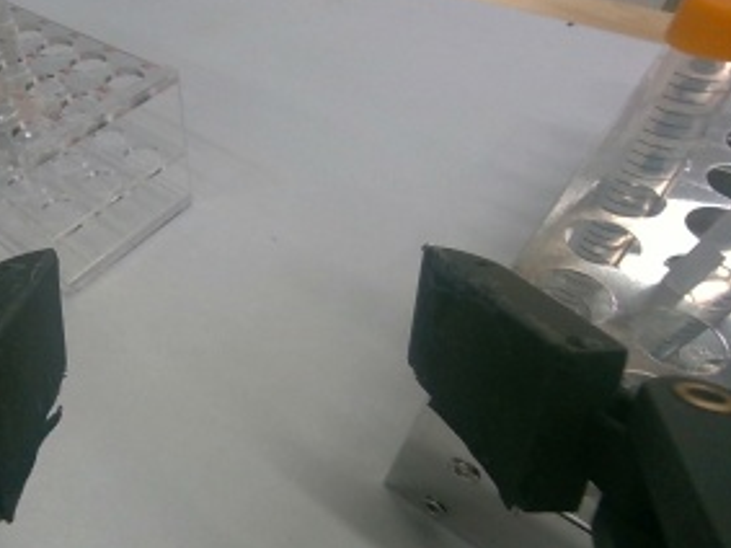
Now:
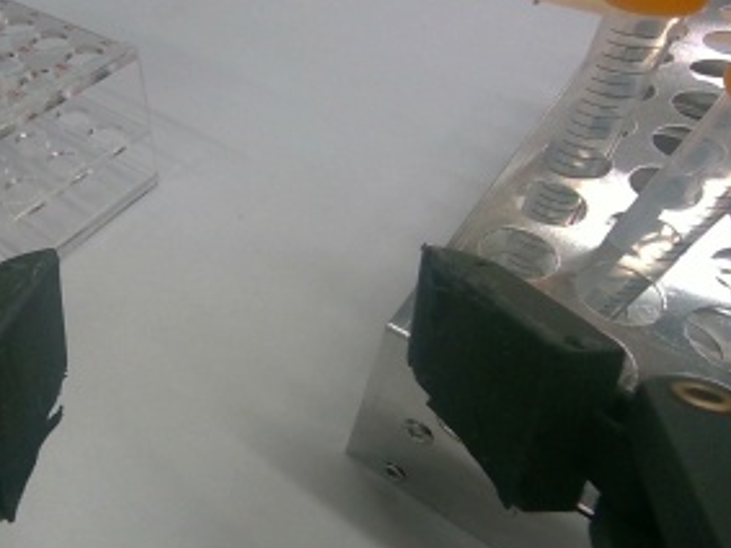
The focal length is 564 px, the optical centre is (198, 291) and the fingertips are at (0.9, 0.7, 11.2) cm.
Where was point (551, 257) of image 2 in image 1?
[600, 294]
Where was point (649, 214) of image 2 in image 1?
[709, 257]
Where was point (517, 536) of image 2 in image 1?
out of view
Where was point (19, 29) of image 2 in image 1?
[59, 50]
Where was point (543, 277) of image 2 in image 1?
[598, 319]
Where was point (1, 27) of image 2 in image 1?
[40, 47]
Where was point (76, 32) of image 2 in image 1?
[117, 55]
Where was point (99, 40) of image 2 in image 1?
[140, 63]
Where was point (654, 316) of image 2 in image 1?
[709, 360]
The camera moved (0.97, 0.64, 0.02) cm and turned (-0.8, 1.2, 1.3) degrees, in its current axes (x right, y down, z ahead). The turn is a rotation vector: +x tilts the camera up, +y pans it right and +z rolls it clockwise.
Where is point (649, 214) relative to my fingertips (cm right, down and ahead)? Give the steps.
In image 1: (709, 257)
Lens distortion: small
With the camera's turn undone = (709, 257) rotated by (0.8, -1.2, -1.3) degrees = (687, 239)
Disparity in x = 687 - 649 = 38 px
Pixels from centre = 687 - 198 = 489 px
Depth = (focal length * move right - pixels from centre * move ahead) / disparity = (564 * 0.97 - 489 * 0.02) / 38 = (547.08 - 9.78) / 38 = 537.3 / 38 = 14.1 cm
Right of the camera = (x - centre x) * depth / focal length = (649 - 198) * 14.1 / 564 = 11.3 cm
Down from the camera = (y - centre y) * depth / focal length = (214 - 291) * 14.1 / 564 = -1.9 cm
Offset = (right, down, depth) - fingertips = (11.3, -1.9, 14.1) - (0.9, 0.7, 11.2) = (10.4, -2.6, 2.9) cm
Between the fingers? no
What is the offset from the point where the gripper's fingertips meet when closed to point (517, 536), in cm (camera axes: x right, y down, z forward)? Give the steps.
In image 1: out of view, so can't triangulate
Depth by eye ≈ 15.4 cm
Right of the camera = (x - centre x) * depth / focal length = (517 - 198) * 15.4 / 564 = 8.7 cm
Down from the camera = (y - centre y) * depth / focal length = (536 - 291) * 15.4 / 564 = 6.7 cm
Offset = (right, down, depth) - fingertips = (8.7, 6.7, 15.4) - (0.9, 0.7, 11.2) = (7.8, 6.0, 4.2) cm
Between the fingers? no
